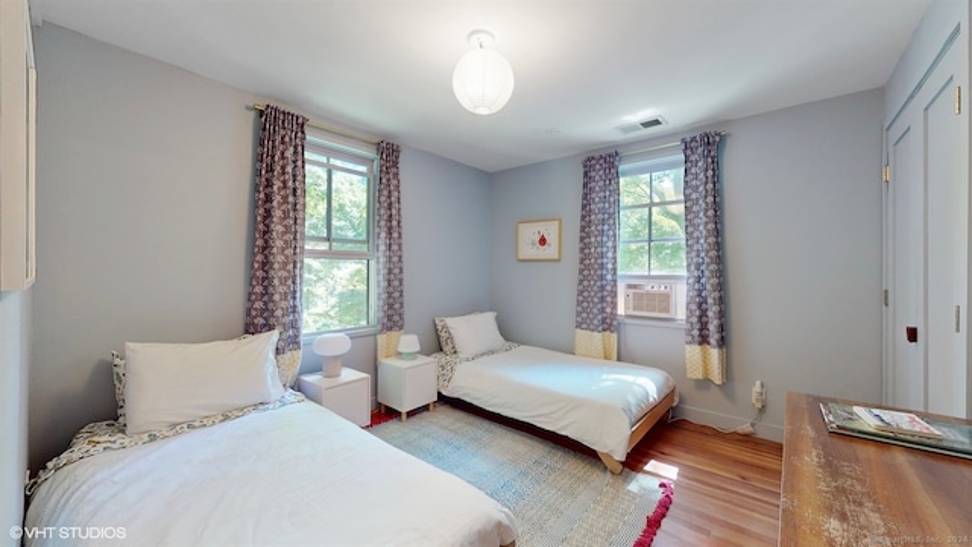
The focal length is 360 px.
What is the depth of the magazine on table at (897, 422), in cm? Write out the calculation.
Opposite edges: (852, 406), (942, 436)
Physical size ≈ 29.3 cm
Size in pixels = √((942 - 852)² + (436 - 406)²) = 95 px
Distance = focal length · physical size / size in pixels = 360 · 29.3 / 95 = 111.0 cm
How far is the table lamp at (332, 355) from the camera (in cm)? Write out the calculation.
Opposite edges: (332, 333), (332, 378)
Physical size ≈ 34.3 cm
Size in pixels = 378 - 333 = 45 px
Distance = focal length · physical size / size in pixels = 360 · 34.3 / 45 = 274.4 cm
